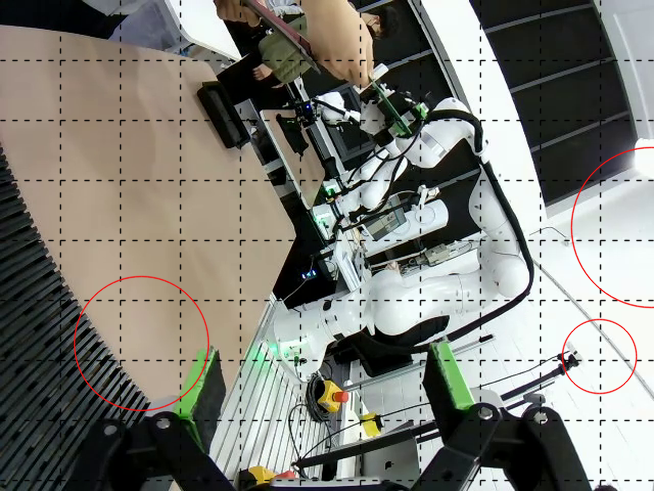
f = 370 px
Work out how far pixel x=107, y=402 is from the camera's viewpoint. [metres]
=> 0.27 m
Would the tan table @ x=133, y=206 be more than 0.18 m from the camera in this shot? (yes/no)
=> yes
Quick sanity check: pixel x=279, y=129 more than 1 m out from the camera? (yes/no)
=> yes
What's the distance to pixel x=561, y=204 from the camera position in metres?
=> 4.73 m
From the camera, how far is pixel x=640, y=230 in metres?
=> 3.32 m
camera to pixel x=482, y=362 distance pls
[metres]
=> 3.21 m
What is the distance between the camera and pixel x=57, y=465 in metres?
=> 0.19 m
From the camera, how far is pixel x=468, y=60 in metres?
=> 4.16 m
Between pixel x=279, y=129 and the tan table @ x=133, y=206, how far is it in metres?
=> 1.71 m
